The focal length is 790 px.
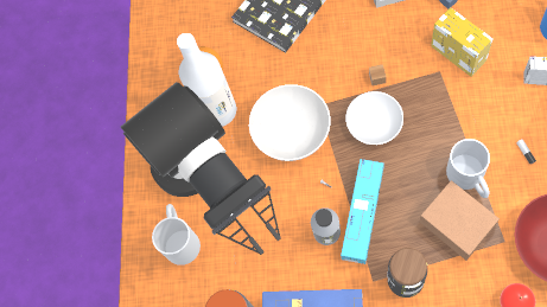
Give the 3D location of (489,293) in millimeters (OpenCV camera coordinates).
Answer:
(394, 256, 1428)

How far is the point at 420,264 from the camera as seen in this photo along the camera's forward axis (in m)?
1.339

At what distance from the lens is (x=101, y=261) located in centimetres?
230.1

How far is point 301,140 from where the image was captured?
156.8 centimetres

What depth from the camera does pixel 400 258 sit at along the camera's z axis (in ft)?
4.418

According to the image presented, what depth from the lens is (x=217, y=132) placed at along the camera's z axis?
1208 mm

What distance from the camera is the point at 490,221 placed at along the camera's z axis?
1423 millimetres

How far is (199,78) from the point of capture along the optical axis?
4.632 feet

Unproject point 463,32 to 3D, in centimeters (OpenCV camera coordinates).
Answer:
(37.0, -23.6, 150.3)

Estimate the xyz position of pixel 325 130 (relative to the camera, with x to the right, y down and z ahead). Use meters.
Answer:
(0.102, -0.044, 1.537)

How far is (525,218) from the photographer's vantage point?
56.43 inches

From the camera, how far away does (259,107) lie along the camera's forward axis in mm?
1565
